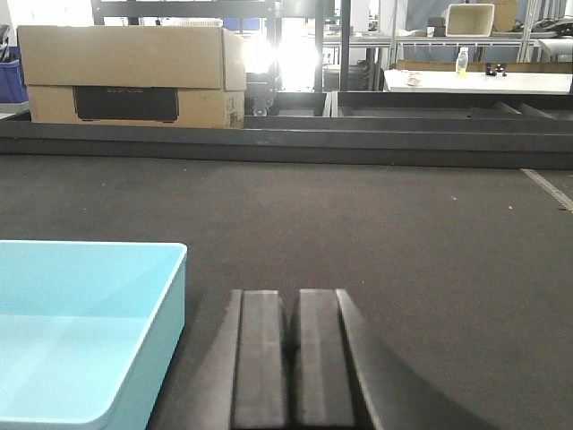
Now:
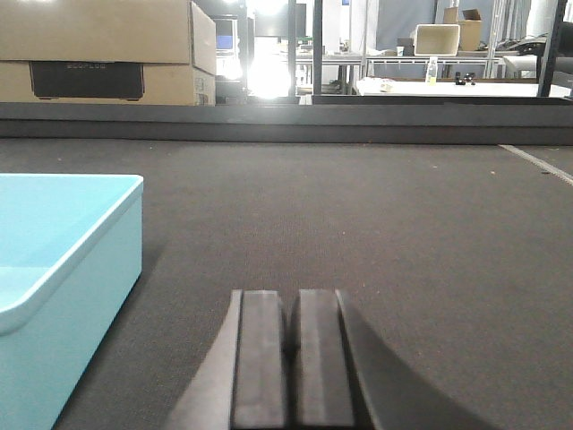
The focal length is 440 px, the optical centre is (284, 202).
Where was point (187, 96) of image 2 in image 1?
[219, 118]
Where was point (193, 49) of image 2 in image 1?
[225, 74]
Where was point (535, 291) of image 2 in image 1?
[532, 357]
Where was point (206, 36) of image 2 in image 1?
[236, 56]
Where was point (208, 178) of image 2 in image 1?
[239, 210]
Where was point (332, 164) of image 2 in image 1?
[355, 193]
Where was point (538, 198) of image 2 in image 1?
[550, 242]
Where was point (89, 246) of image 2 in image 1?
[148, 335]
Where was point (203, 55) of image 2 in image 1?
[234, 75]
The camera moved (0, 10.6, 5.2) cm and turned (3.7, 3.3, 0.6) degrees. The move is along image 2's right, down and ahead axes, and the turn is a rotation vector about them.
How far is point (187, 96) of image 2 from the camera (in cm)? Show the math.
Match in image 1: (219, 118)
Lens distortion: small
Corrected for the turn = (219, 118) rotated by (-3.7, -3.3, -0.6) degrees = (193, 147)
Shift in y = 147 − 96 = 51 px
Pixels from centre = 147 − 202 = -55 px
Depth = (focal length × move down − pixels from centre × move ahead) / shift = (440 × 10.6 − (-55) × 5.2) / 51 = (4664 − (-286)) / 51 = 4950 / 51 = 97.1 cm
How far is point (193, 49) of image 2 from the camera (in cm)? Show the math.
Match in image 1: (225, 74)
Lens distortion: small
Corrected for the turn = (225, 74) rotated by (-3.7, -3.3, -0.6) degrees = (199, 104)
Shift in y = 104 − 49 = 55 px
Pixels from centre = 104 − 202 = -98 px
Depth = (focal length × move down − pixels from centre × move ahead) / shift = (440 × 10.6 − (-98) × 5.2) / 55 = (4664 − (-509.6)) / 55 = 5173.6 / 55 = 94.1 cm
